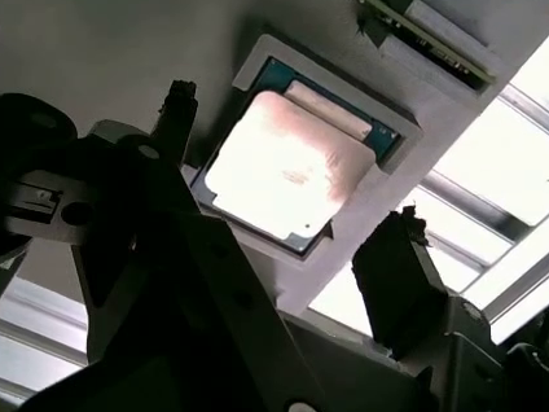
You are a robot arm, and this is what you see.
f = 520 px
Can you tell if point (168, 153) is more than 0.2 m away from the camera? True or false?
false
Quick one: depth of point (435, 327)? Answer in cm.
11.7
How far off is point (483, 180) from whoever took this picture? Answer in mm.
190
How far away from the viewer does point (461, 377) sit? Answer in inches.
3.5
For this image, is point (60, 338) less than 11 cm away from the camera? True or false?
false
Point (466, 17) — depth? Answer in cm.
15.1
